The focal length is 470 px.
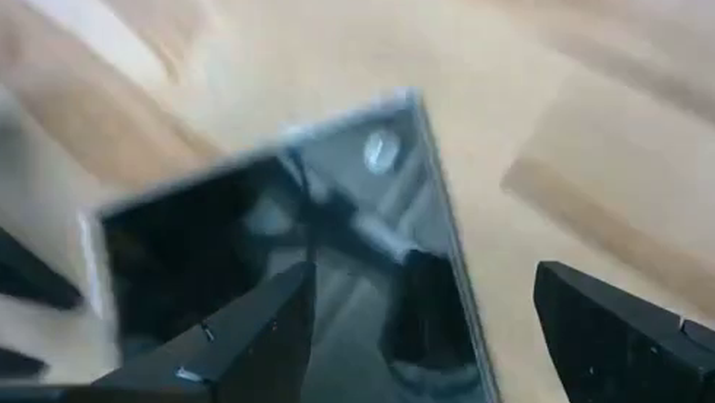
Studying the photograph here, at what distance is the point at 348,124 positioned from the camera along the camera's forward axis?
0.563 feet

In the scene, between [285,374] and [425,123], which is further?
[425,123]

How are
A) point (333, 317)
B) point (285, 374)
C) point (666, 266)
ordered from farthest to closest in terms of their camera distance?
1. point (333, 317)
2. point (666, 266)
3. point (285, 374)

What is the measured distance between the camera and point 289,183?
180 mm

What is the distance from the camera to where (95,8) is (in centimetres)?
23.1

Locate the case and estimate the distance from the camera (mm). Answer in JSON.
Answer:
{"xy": [365, 297], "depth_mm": 166}

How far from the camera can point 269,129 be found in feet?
0.609

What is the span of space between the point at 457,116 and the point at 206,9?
11.7cm

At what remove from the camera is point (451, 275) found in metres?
0.154

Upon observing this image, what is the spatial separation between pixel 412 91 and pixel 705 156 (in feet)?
0.295

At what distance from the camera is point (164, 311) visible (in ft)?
0.665

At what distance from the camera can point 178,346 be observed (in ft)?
0.228

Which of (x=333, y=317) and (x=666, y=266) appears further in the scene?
(x=333, y=317)

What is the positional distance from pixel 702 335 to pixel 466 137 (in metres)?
0.097

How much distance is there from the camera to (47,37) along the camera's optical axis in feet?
0.800

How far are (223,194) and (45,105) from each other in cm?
11.8

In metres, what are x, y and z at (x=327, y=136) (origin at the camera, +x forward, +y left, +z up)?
(0.175, 0.010, 0.023)

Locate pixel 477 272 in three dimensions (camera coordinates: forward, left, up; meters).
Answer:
(0.151, -0.039, -0.023)
